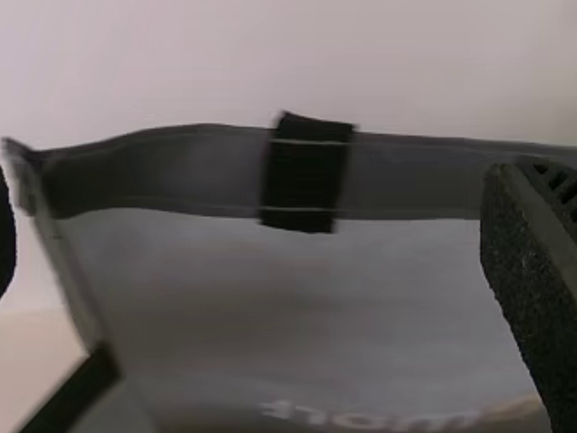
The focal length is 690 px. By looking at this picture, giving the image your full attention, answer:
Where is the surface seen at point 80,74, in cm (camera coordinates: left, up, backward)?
(13.2, 8.9, -43.0)

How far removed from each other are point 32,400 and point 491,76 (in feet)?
1.489

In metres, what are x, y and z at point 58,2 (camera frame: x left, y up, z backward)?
(0.132, 0.122, -0.386)

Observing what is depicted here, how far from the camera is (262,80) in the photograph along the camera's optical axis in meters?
0.450

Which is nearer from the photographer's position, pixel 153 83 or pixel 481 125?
pixel 153 83

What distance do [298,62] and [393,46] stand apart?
0.062 m

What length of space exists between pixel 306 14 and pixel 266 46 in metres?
0.034

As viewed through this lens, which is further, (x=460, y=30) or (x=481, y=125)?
(x=481, y=125)

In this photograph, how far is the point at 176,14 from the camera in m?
0.402

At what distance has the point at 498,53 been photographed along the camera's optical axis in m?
0.453

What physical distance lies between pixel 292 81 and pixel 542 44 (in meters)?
0.169

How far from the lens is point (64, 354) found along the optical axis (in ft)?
2.053

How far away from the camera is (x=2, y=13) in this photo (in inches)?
15.26

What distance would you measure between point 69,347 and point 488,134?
15.88 inches

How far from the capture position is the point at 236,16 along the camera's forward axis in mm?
407

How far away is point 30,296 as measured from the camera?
625mm

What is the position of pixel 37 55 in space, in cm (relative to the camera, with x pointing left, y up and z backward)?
(15.3, 9.8, -41.5)

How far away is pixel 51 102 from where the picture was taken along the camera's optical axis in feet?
1.465

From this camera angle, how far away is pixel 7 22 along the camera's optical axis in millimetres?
393
